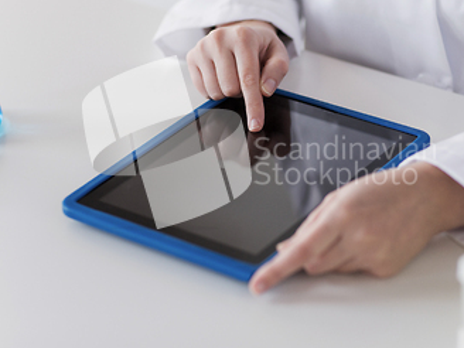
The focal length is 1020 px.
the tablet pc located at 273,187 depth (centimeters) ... 81
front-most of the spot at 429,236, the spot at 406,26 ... spot at 429,236
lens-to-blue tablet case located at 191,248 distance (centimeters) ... 75
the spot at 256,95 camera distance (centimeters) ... 91
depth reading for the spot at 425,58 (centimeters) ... 105
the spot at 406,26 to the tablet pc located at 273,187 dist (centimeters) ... 31
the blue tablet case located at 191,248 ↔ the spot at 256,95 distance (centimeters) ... 21
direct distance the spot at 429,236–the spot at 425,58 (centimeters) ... 34
